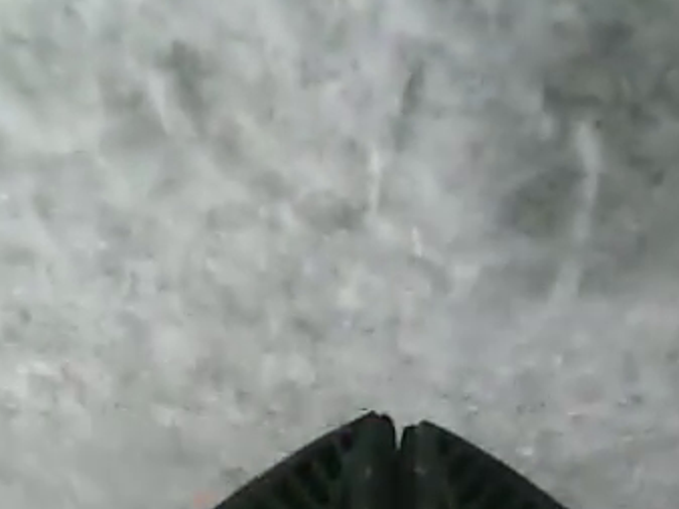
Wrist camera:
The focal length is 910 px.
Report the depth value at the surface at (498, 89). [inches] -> About 4.9 inches.
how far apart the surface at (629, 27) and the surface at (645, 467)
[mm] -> Somewhere around 82 millimeters.
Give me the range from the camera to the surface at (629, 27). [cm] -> 11.6 centimeters, roughly.
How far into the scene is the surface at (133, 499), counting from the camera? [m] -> It's 0.185 meters away.
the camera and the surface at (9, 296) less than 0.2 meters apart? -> Yes
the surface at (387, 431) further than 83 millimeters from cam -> Yes
